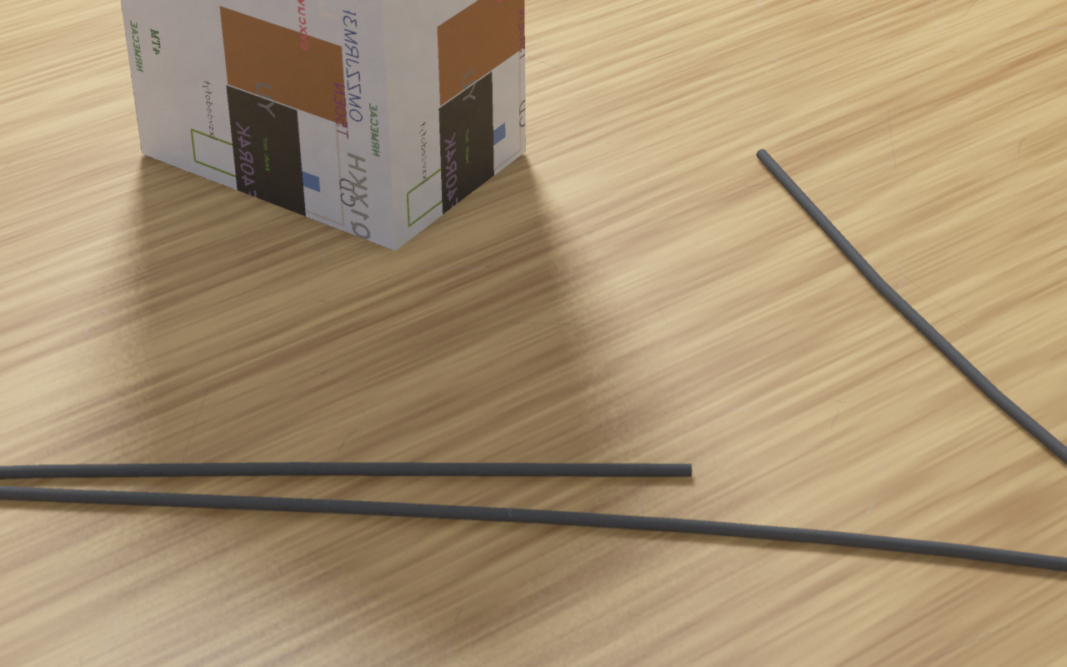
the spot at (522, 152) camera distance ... 570 mm
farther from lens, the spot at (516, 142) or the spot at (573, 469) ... the spot at (516, 142)
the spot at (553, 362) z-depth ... 493 mm
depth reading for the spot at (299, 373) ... 490 mm
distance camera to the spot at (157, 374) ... 490 mm
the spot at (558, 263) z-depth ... 528 mm
